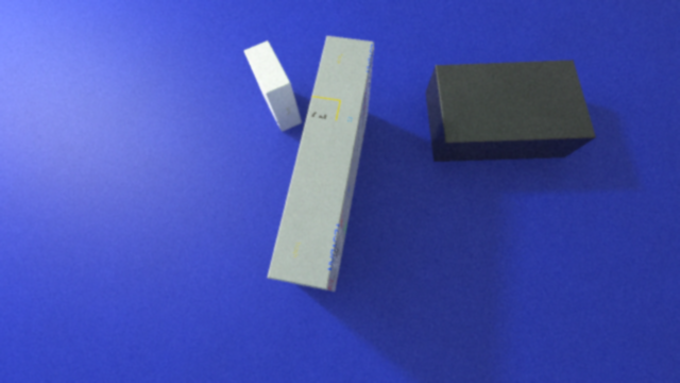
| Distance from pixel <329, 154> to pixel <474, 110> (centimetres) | 15.2 |
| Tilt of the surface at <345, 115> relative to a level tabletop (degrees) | 0 |
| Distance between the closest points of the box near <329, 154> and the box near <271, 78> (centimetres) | 2.9 |
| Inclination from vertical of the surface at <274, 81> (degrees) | 89 |
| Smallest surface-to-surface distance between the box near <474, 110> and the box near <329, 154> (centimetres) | 6.2 |
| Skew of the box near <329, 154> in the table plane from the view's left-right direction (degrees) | 79 |
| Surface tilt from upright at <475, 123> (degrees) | 90 |
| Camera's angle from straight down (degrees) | 18 |
